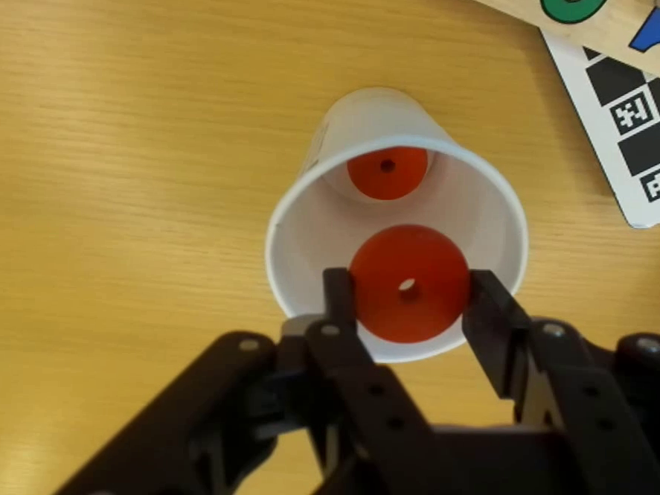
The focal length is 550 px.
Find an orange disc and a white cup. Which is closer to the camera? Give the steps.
Orange disc: pixel (409, 265), depth ≈ 16.1 cm
White cup: pixel (462, 203), depth ≈ 22.7 cm
Compare the depths: 16.1 < 22.7
Closer to the camera: orange disc
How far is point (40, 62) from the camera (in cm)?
26.2
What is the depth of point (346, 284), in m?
0.15
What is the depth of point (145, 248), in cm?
31.4
